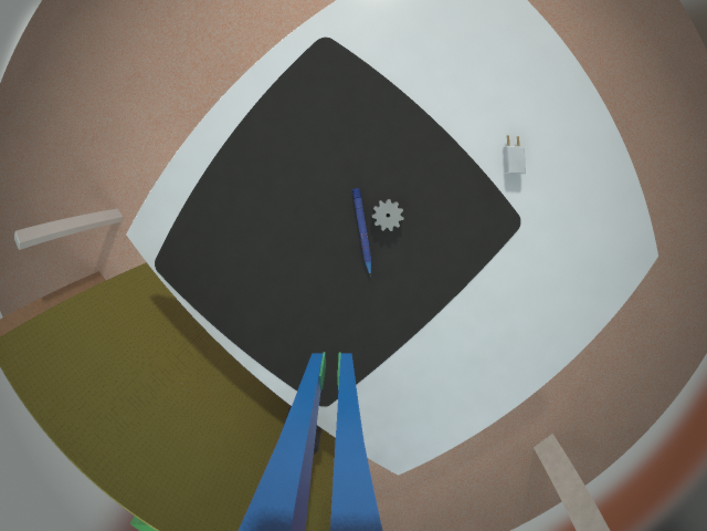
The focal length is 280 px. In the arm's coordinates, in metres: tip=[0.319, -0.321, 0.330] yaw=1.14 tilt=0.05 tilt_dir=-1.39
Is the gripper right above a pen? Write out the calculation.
Pen: at (362, 228)
Spot straight below the gripper: (352, 244)
Error right in the picture ≈ 0.016 m
Error up in the picture ≈ 0.026 m
Picture right, in the arm's axes = (cos(yaw), sin(yaw)) = (cos(1.14), sin(1.14)) = (0.418, 0.909)
Picture up, in the arm's axes = (-sin(yaw), cos(yaw)) = (-0.909, 0.418)
Move = error right × picture right + error up × picture up = 0.016 × (0.418, 0.909) + 0.026 × (-0.909, 0.418) = (-0.017, 0.025) m
Target = tip + move = (0.319, -0.321) + (-0.017, 0.025) = (0.302, -0.296) m
Length of the move = √((-0.017)² + 0.025²) = 0.030 m
Lined up (within 0.02 m)? 0.030 ≥ 0.02, so no
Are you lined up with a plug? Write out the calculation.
Plug: at (514, 158)
Spot straight below the gripper: (352, 244)
Error right in the picture ≈ 0.247 m
Error up in the picture ≈ 0.140 m
Picture right, in the arm's axes = (cos(yaw), sin(yaw)) = (cos(1.14), sin(1.14)) = (0.418, 0.909)
Picture up, in the arm's axes = (-sin(yaw), cos(yaw)) = (-0.909, 0.418)
Move = error right × picture right + error up × picture up = 0.247 × (0.418, 0.909) + 0.140 × (-0.909, 0.418) = (-0.024, 0.283) m
Target = tip + move = (0.319, -0.321) + (-0.024, 0.283) = (0.295, -0.038) m
Length of the move = √((-0.024)² + 0.283²) = 0.284 m
Lined up (within 0.02 m)? 0.284 ≥ 0.02, so no
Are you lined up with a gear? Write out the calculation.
Gear: at (390, 218)
Spot straight below the gripper: (352, 244)
Error right in the picture ≈ 0.055 m
Error up in the picture ≈ 0.041 m
Picture right, in the arm's axes = (cos(yaw), sin(yaw)) = (cos(1.14), sin(1.14)) = (0.418, 0.909)
Picture up, in the arm's axes = (-sin(yaw), cos(yaw)) = (-0.909, 0.418)
Move = error right × picture right + error up × picture up = 0.055 × (0.418, 0.909) + 0.041 × (-0.909, 0.418) = (-0.014, 0.067) m
Target = tip + move = (0.319, -0.321) + (-0.014, 0.067) = (0.305, -0.254) m
Length of the move = √((-0.014)² + 0.067²) = 0.068 m
Lined up (within 0.02 m)? 0.068 ≥ 0.02, so no
